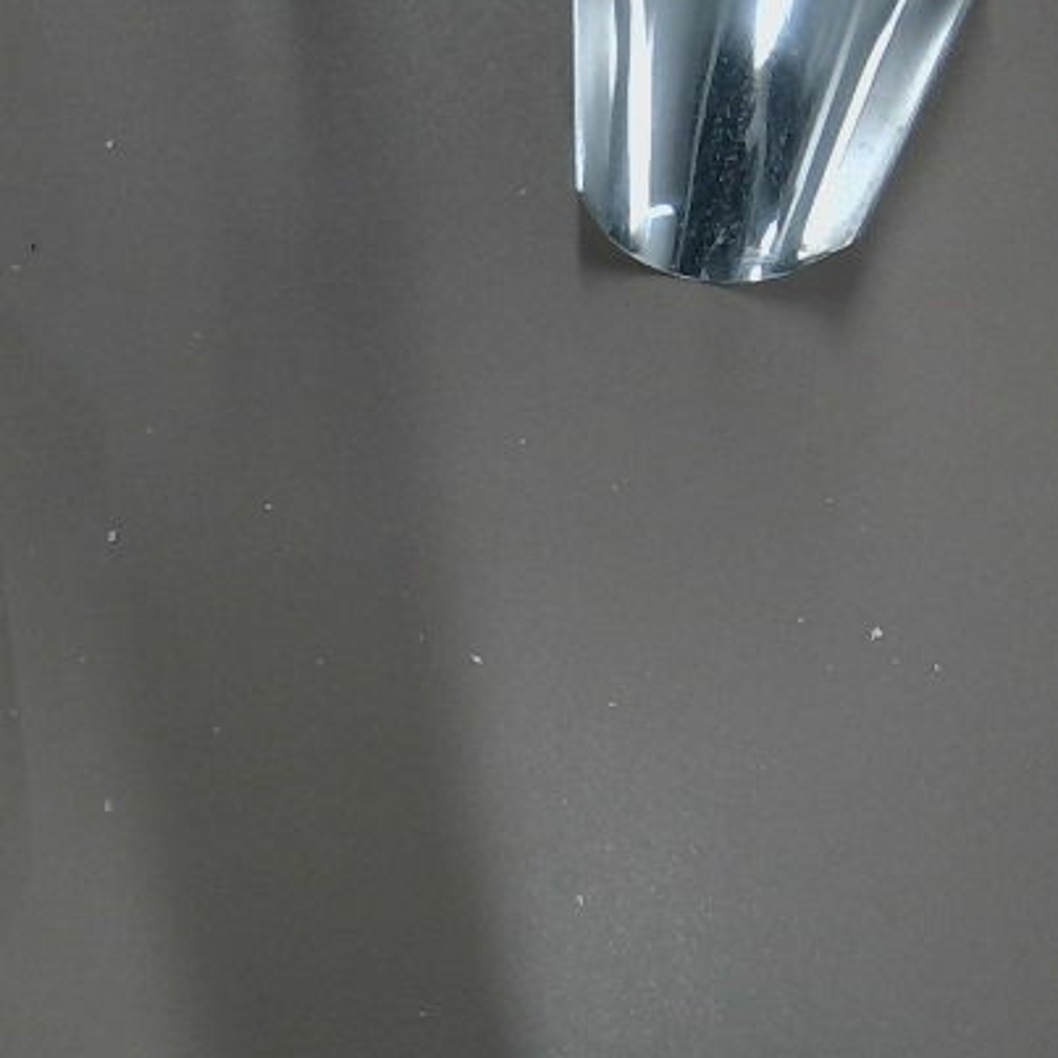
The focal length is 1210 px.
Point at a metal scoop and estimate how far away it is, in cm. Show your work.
Location: (781, 74)
Edge pixels: (573, 86), (933, 86)
Size in the image = 933 - 573 = 360 px
True size ≈ 8.3 cm
Distance = focal length · true size / size in the image = 1210 · 8.3 / 360 = 27.9 cm
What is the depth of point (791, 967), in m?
0.325
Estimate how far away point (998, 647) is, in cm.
31.4
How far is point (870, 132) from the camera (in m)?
0.283
